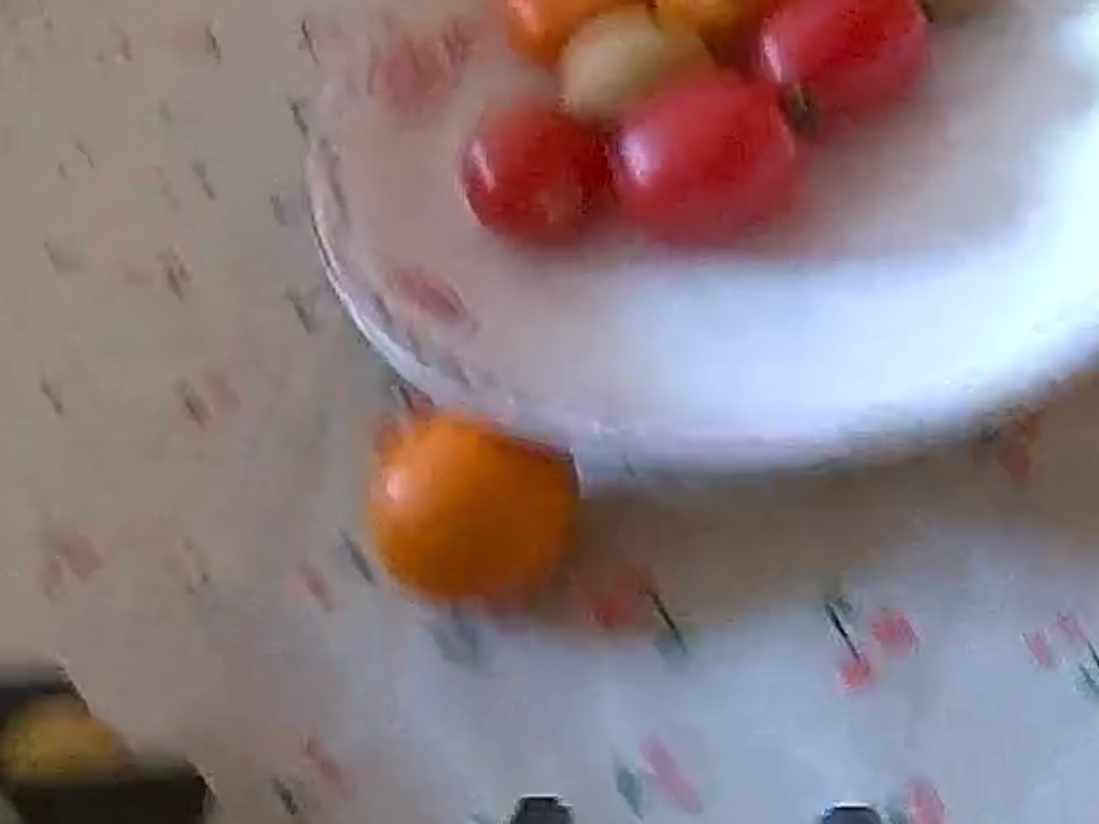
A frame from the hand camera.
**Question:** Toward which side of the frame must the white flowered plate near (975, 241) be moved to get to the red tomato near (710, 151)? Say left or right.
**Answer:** left

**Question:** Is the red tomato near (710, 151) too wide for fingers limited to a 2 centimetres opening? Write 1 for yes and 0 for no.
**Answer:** 1

